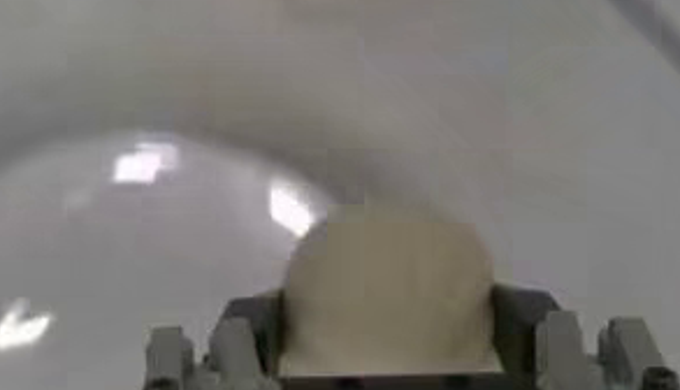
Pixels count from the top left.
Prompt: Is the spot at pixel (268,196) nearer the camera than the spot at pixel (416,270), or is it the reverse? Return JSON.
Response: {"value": "spot at pixel (416,270)"}

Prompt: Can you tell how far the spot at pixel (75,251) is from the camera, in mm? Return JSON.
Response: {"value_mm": 413}

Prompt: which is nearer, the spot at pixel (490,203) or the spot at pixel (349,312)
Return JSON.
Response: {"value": "spot at pixel (349,312)"}

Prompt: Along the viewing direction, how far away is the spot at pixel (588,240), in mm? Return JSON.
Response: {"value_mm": 451}

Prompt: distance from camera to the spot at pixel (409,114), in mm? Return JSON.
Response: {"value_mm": 452}

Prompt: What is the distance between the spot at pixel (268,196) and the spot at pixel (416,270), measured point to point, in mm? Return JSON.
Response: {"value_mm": 208}

